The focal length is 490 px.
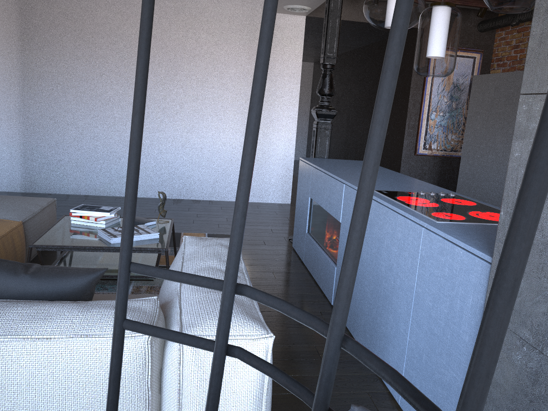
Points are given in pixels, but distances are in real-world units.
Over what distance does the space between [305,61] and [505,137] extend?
759 centimetres

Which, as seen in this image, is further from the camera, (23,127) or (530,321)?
(23,127)

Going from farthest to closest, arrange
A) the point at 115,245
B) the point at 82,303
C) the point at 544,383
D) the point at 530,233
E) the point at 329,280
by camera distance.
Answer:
the point at 329,280 > the point at 115,245 > the point at 82,303 > the point at 544,383 > the point at 530,233

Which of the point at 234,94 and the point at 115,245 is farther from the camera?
the point at 234,94

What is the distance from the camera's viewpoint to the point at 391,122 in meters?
7.20

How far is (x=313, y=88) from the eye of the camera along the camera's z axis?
12.0 m

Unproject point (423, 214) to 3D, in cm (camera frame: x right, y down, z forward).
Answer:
(65, 4, 214)

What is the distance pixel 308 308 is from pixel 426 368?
4.29 feet

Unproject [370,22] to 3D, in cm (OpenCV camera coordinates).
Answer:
(57, -108, 291)

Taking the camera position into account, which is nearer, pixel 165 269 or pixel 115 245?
pixel 165 269

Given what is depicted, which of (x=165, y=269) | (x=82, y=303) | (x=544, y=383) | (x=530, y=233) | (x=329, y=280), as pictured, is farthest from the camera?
(x=329, y=280)

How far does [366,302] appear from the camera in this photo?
261 centimetres

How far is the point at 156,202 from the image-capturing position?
6116 millimetres

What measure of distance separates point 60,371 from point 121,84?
209 inches

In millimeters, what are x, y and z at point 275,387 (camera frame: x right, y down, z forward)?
(6, 833, 2251)

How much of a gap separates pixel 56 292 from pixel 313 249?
8.02 ft

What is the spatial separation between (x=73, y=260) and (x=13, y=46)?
3.84 m

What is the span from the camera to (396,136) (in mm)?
6977

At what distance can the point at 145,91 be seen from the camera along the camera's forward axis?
480 mm

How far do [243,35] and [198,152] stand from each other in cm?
156

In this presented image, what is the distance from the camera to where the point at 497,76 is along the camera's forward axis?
211 inches

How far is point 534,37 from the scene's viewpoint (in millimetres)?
1371

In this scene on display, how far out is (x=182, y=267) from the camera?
189cm
